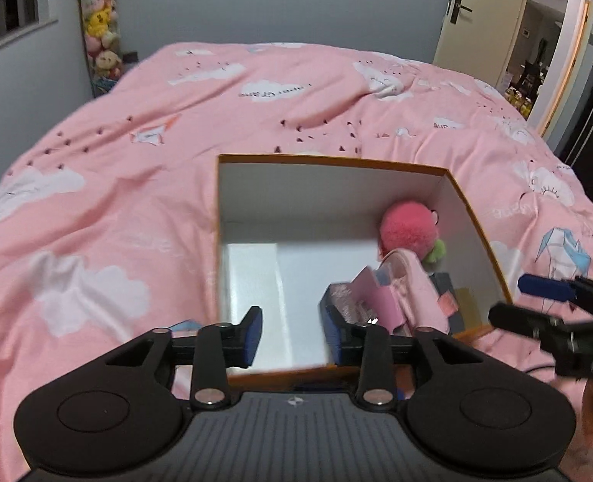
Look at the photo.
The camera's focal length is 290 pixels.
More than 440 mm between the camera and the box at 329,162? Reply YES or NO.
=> NO
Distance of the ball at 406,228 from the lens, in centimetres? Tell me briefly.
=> The distance from the camera to the ball at 406,228 is 34.9 cm.
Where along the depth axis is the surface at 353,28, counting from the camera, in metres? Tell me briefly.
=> The distance from the camera to the surface at 353,28 is 1.608 m.
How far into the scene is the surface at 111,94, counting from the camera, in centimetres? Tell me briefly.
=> From the lens, the surface at 111,94 is about 55.7 cm away.
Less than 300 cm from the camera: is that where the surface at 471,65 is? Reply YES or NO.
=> YES
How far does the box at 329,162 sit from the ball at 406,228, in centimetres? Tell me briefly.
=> Between the ball at 406,228 and the box at 329,162, the distance is 13.2 cm.
